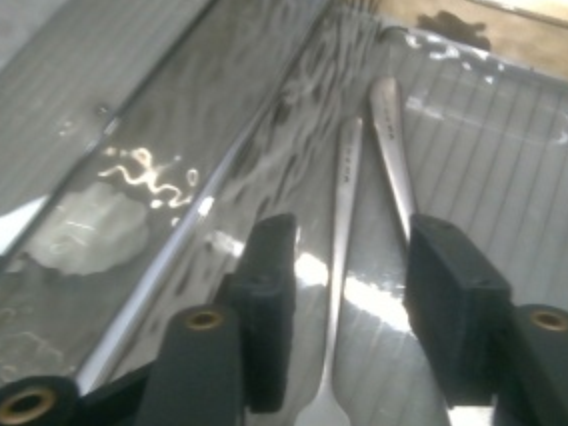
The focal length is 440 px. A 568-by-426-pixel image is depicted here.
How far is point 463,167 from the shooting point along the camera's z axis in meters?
0.207

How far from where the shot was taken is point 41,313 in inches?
6.03

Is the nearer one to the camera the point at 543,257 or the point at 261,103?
the point at 543,257

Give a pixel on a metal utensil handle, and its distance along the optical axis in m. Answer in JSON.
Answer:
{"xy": [345, 211], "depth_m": 0.203}

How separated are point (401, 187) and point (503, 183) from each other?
51 millimetres

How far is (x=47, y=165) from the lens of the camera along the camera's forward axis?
23.3cm

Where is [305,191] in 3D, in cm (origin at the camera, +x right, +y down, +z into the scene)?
(1.1, -1.1, 21.1)

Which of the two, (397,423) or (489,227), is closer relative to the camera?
(397,423)

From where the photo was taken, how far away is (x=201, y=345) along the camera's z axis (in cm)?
6.6

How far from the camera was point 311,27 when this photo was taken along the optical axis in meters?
0.152

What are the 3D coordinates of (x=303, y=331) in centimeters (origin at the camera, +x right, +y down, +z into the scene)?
(0.8, 5.1, 18.7)

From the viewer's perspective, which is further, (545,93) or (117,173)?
(545,93)

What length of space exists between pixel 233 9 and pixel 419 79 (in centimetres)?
10.8

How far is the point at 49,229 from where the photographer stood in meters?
0.140

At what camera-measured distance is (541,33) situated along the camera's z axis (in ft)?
0.669

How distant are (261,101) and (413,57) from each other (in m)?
0.087

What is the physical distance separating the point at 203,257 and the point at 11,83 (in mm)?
196

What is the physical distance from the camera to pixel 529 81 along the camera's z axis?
0.724 feet
